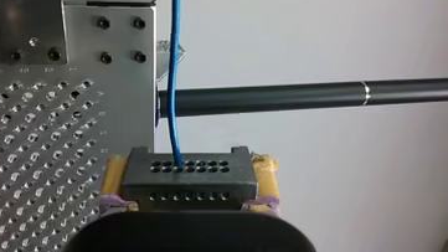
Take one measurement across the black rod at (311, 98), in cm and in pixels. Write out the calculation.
True size ≈ 2.7 cm
Opposite edges: (311, 85), (312, 108)
Size in the image = √((312 − 311)² + (108 − 85)²) = 23 px
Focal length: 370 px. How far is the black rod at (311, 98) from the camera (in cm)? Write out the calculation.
Distance = focal length × true size ÷ size in the image = 370 × 2.7 ÷ 23 = 43.4 cm
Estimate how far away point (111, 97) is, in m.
0.35
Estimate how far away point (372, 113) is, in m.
1.16
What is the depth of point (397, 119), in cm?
119.3
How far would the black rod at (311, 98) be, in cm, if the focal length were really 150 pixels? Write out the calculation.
Distance = focal length × true size ÷ size in the image = 150 × 2.7 ÷ 23 = 17.6 cm
